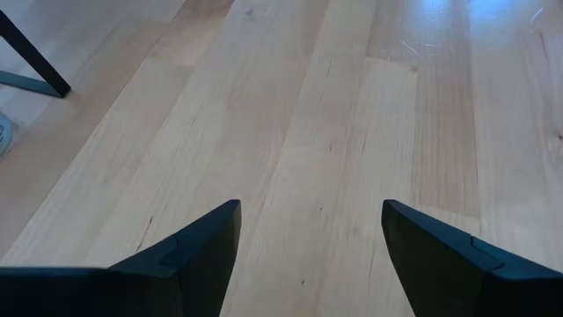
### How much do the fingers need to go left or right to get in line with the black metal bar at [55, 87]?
With respect to the gripper tips, the lateral displacement of the black metal bar at [55, 87] is 0.185 metres to the left.

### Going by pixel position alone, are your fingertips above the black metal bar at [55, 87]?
No.

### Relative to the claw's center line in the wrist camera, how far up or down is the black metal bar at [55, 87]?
In the wrist camera image, the vertical offset of the black metal bar at [55, 87] from the gripper's pointing line is 0.035 metres up.

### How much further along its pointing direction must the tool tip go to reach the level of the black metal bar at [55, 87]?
In the gripper's forward direction, the gap from the tips to the black metal bar at [55, 87] measures 0.124 metres.

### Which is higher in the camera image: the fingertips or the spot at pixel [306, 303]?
The fingertips are higher in the camera image.

